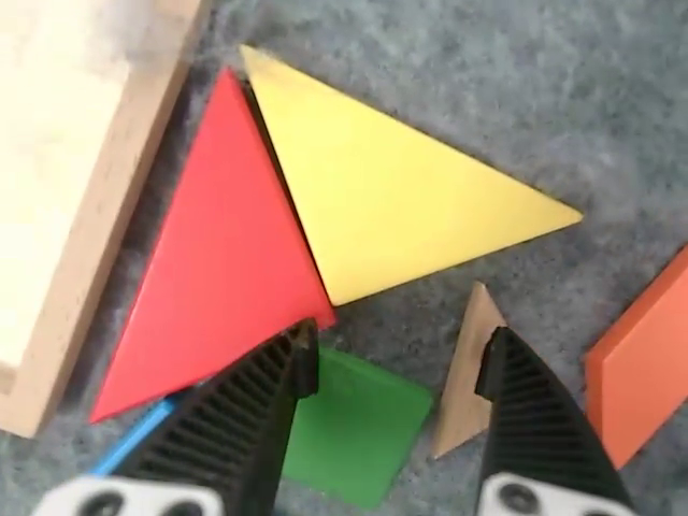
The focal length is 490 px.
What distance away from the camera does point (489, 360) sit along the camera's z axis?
4.28 inches

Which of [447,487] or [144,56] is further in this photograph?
[447,487]

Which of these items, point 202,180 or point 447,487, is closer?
point 202,180

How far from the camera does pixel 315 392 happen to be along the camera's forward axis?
113mm

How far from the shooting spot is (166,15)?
116 mm

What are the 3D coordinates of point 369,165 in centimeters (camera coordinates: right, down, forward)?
(0.8, -2.2, 12.3)

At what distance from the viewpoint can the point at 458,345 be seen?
134 mm

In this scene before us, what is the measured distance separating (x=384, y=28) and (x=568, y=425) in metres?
0.102

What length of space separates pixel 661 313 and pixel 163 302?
0.424 ft

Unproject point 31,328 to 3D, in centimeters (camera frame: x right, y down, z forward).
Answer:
(-8.0, 2.0, 12.8)

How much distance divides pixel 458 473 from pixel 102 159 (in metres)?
0.127

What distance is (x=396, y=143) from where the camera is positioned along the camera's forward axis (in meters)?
0.122

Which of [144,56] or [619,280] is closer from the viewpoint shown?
[144,56]

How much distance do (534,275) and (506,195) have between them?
0.028 meters

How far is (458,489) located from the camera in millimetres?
141

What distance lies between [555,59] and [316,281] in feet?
0.282

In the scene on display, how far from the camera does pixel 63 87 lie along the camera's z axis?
12.3 cm

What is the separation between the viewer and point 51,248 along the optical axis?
0.416ft

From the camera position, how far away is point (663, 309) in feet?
0.425

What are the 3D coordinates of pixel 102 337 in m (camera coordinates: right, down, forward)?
(-0.064, 0.023, 0.133)

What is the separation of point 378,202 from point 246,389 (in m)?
0.056
